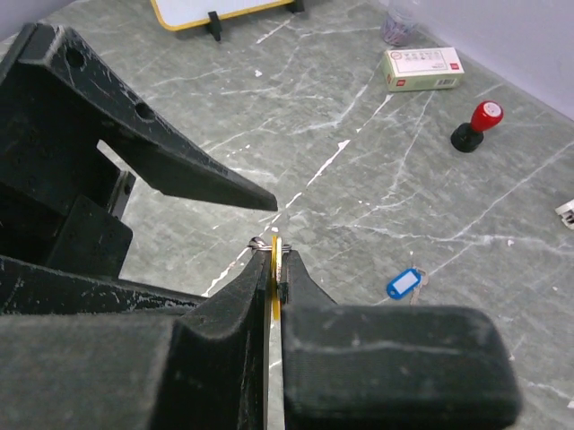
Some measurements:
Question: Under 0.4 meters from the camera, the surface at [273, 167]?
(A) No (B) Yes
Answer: A

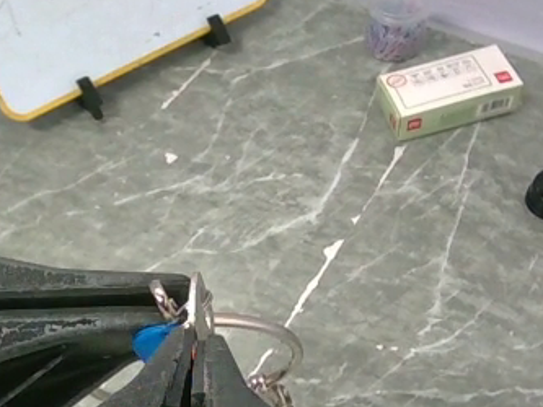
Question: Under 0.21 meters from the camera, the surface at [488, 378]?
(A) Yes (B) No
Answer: B

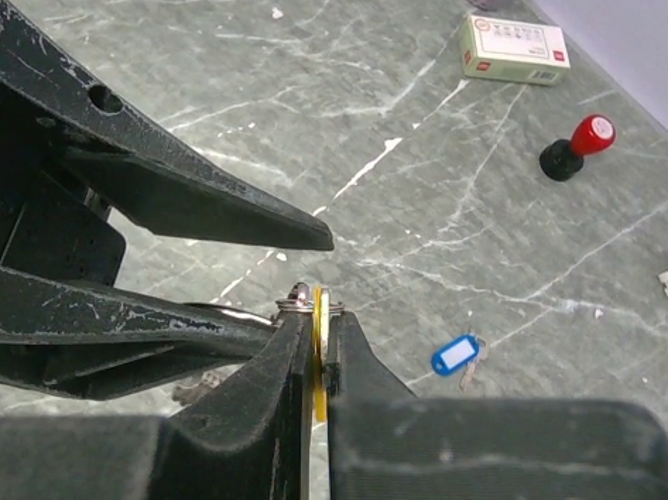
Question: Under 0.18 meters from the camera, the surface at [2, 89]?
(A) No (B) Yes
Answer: B

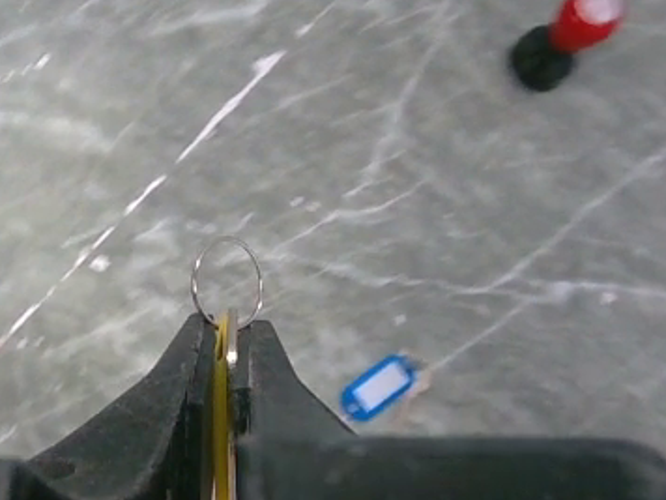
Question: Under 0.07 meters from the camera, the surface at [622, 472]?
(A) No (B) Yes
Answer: B

